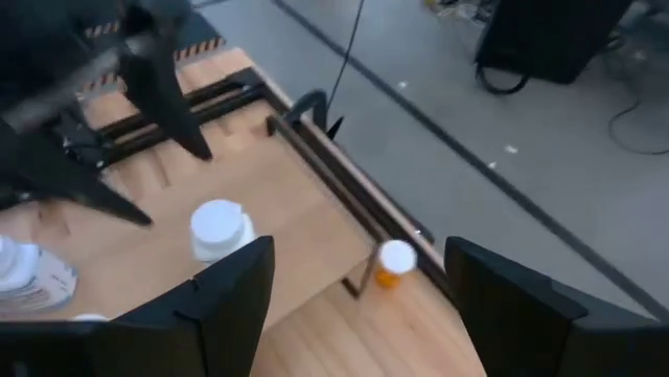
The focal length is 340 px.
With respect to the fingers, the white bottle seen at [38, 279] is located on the left.
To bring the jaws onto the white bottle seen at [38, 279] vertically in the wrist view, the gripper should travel 10 centimetres down.
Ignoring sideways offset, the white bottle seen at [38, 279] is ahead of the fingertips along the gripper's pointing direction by 13 centimetres.
